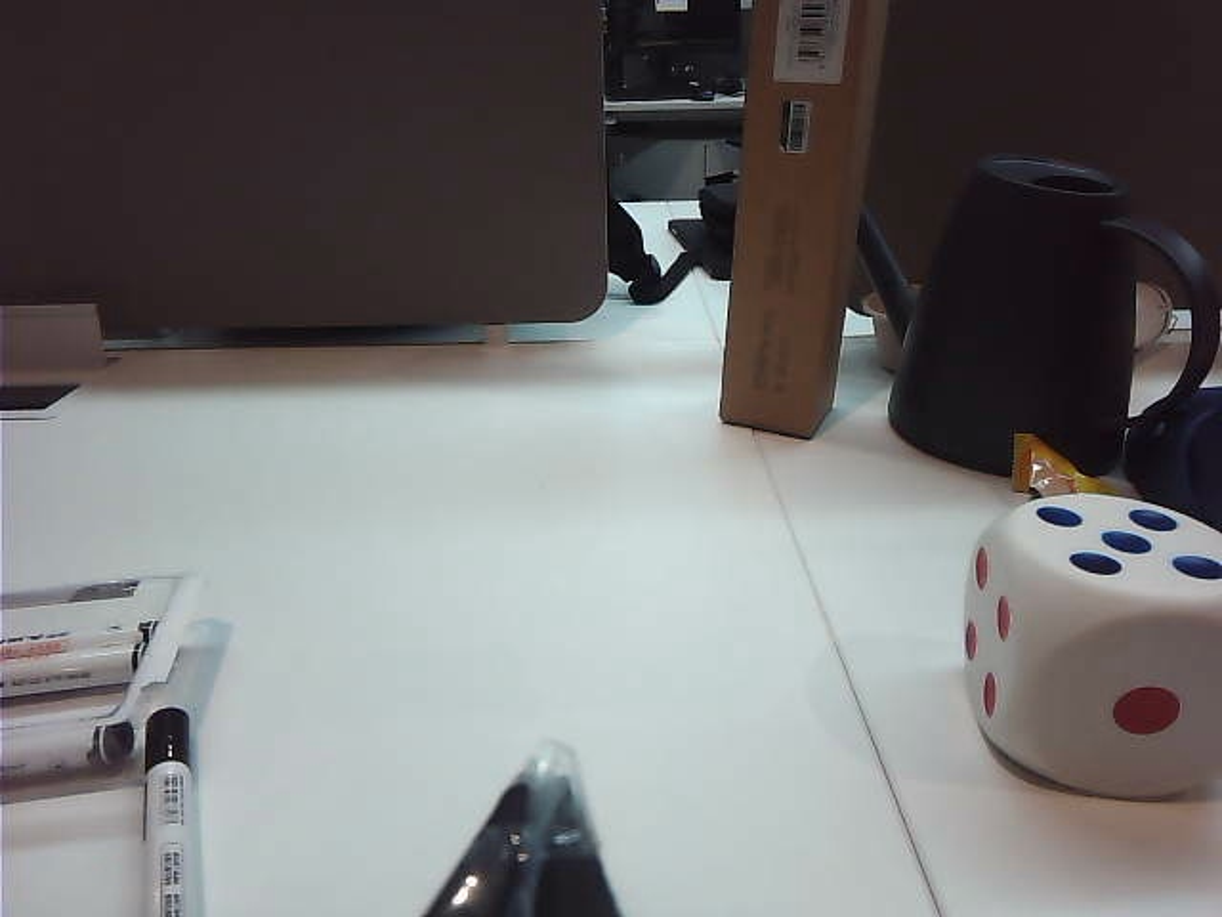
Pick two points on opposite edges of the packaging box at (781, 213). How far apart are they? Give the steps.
Real size ≈ 7.2 cm
Opposite edges: (740, 210), (856, 219)
Apparent size = √((856 - 740)² + (219 - 210)²) = 116 px
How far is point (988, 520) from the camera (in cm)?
48.6
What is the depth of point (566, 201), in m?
0.70
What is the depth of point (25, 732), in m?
0.32
